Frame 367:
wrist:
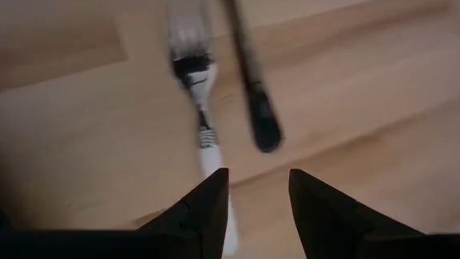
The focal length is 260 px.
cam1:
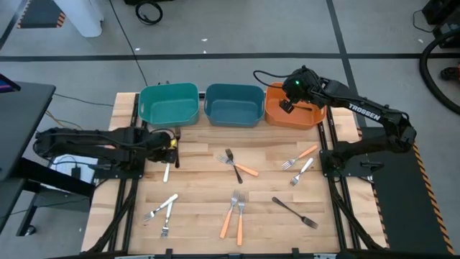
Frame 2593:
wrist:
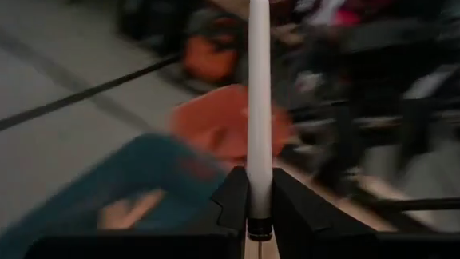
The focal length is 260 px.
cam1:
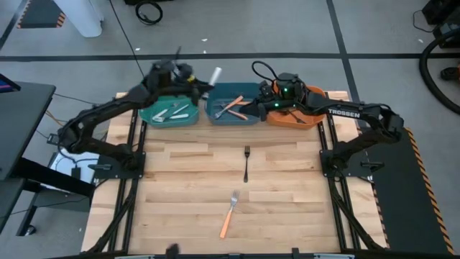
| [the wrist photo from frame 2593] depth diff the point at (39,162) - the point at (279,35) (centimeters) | -107 |
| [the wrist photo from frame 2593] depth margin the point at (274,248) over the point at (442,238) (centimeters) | 42 |
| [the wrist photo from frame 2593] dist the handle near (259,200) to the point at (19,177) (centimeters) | 153 |
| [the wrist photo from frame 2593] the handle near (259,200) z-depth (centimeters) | 9 |
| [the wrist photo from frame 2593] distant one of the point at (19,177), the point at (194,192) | point at (19,177) |
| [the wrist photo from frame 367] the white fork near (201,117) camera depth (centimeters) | 16 |
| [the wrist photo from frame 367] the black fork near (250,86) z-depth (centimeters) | 16 |
